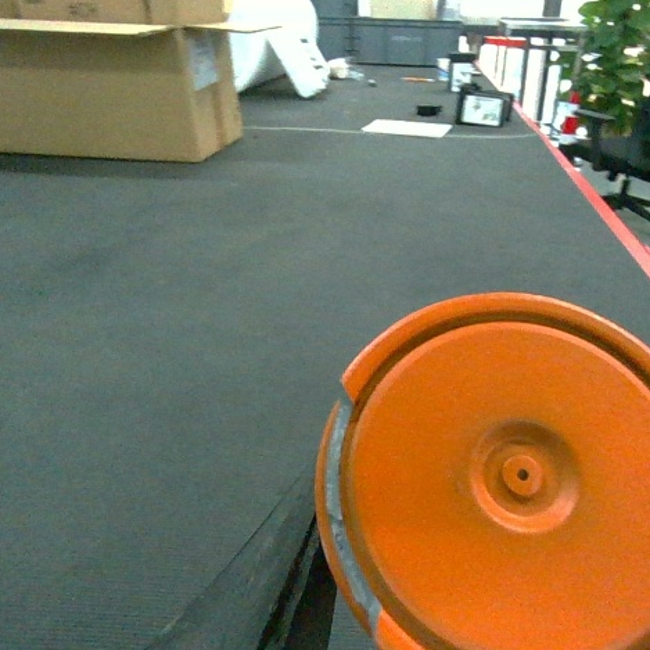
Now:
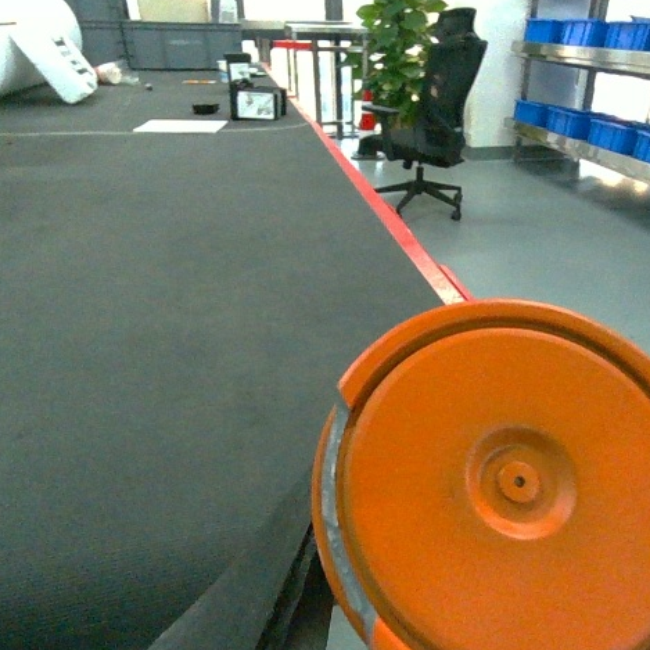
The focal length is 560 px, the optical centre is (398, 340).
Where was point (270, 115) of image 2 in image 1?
[496, 122]
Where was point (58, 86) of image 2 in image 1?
[298, 82]
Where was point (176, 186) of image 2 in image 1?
[408, 195]
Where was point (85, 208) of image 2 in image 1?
[324, 212]
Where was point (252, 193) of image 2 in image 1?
[486, 211]
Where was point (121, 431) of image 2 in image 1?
hidden
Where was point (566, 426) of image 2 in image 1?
moved
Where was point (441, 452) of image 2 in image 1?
moved
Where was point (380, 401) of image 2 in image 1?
moved
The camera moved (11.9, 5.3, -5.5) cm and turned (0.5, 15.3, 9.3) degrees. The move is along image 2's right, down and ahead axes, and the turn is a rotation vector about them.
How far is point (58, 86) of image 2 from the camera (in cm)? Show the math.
Match in image 1: (298, 82)
Lens distortion: small
Without the rotation = (298, 82) rotated by (-0.5, -15.3, -9.3) degrees = (87, 97)
Parallax in x = 87 - 58 = 29 px
Pixels from centre = 87 - 398 = -311 px
Depth = (focal length × move right - pixels from centre × move ahead) / parallax = (560 × 11.9 - (-311) × (-5.5)) / 29 = (6664 - 1710.5) / 29 = 4953.5 / 29 = 170.8 cm
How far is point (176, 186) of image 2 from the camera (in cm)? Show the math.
Match in image 1: (408, 195)
Lens distortion: small
Without the rotation = (408, 195) rotated by (-0.5, -15.3, -9.3) degrees = (232, 208)
Parallax in x = 232 - 176 = 56 px
Pixels from centre = 232 - 398 = -166 px
Depth = (focal length × move right - pixels from centre × move ahead) / parallax = (560 × 11.9 - (-166) × (-5.5)) / 56 = (6664 - 913) / 56 = 5751 / 56 = 102.7 cm
